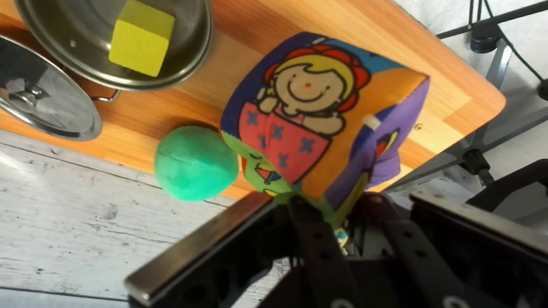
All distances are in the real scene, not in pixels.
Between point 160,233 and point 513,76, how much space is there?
41.53 inches

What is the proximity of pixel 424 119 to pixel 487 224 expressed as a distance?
187 mm

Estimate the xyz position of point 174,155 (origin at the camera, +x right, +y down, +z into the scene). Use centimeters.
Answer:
(-7.2, 0.1, 22.9)

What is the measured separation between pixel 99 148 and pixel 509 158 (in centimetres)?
116.0

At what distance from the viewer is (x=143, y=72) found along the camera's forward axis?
0.192 m

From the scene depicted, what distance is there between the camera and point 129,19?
0.559 feet

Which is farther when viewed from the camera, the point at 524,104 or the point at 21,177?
the point at 524,104

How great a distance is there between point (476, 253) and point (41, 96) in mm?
257

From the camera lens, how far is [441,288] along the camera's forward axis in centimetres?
7.6

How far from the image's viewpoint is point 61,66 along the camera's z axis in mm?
193

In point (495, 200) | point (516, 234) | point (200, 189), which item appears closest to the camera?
point (516, 234)

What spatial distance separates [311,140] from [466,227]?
0.062 meters

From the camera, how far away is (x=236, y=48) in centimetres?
21.3

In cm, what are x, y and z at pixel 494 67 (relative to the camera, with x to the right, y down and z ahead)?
(59.0, -23.2, 83.8)

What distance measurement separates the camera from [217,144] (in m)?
0.238

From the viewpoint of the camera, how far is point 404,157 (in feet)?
1.015

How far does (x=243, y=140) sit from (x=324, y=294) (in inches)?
3.34

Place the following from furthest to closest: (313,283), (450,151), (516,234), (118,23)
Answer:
(450,151) > (118,23) > (516,234) > (313,283)

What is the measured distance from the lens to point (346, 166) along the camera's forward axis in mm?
115

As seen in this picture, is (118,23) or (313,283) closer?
(313,283)

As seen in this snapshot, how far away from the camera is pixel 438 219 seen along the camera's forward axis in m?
0.114

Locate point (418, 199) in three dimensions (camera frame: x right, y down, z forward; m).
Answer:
(0.057, 0.018, 0.123)

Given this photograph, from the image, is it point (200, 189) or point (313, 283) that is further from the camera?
point (200, 189)
